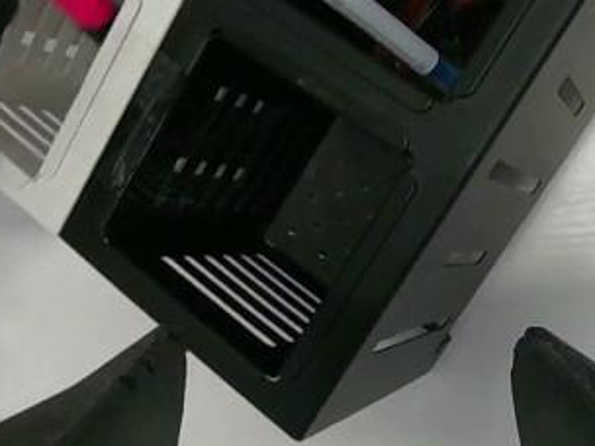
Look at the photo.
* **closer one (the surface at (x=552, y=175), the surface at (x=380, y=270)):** surface at (x=380, y=270)
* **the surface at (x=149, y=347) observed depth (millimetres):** 132
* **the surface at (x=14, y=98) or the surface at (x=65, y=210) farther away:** surface at (x=14, y=98)
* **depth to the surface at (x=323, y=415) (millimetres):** 224
